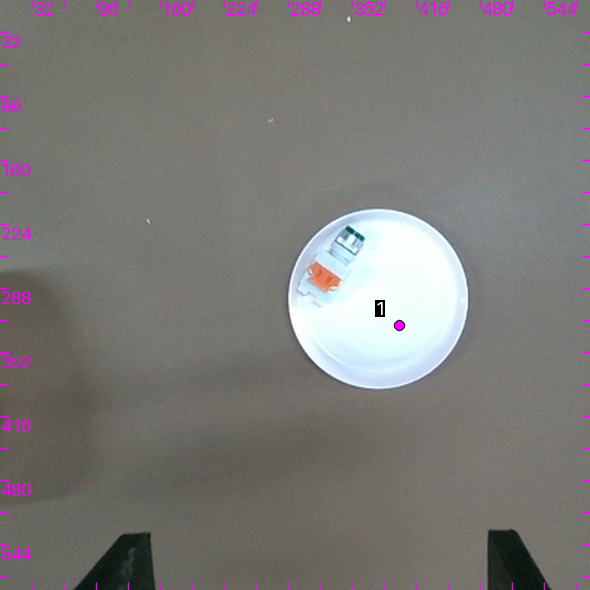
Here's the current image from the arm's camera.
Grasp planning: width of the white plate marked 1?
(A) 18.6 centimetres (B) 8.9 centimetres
A
